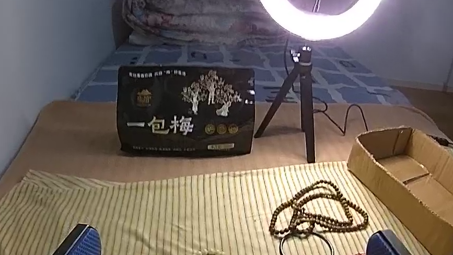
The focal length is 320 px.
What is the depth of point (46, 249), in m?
0.342
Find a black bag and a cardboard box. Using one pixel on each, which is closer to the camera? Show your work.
Black bag: at (192, 111), depth ≈ 53.6 cm
Cardboard box: at (439, 198), depth ≈ 46.6 cm
Compare the depths: 46.6 < 53.6
Answer: cardboard box
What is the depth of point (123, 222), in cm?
40.2
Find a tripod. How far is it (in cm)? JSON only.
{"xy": [302, 61], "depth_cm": 53.0}
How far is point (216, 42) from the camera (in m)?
1.271
